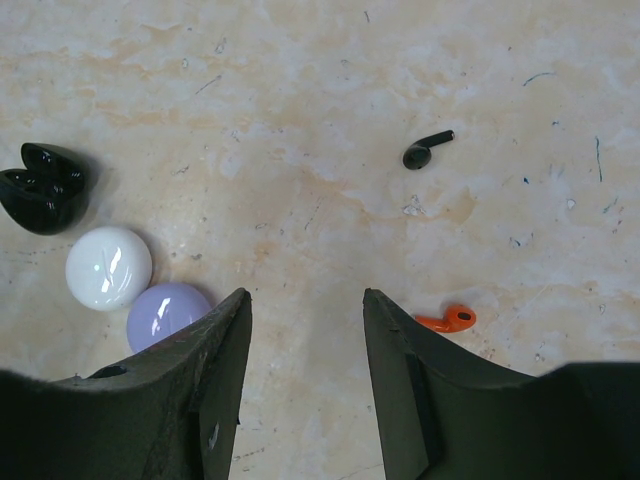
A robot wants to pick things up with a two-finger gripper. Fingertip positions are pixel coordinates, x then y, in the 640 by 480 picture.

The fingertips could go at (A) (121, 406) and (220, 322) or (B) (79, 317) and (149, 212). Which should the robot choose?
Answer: B

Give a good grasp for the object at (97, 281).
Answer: [[84, 327], [182, 247]]

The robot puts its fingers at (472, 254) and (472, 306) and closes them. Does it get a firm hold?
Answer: No

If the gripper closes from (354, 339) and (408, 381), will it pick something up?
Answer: No

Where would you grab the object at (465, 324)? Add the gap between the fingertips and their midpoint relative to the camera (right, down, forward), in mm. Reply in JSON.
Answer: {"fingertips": [[421, 282], [493, 354]], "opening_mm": 52, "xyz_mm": [72, 40, 207]}

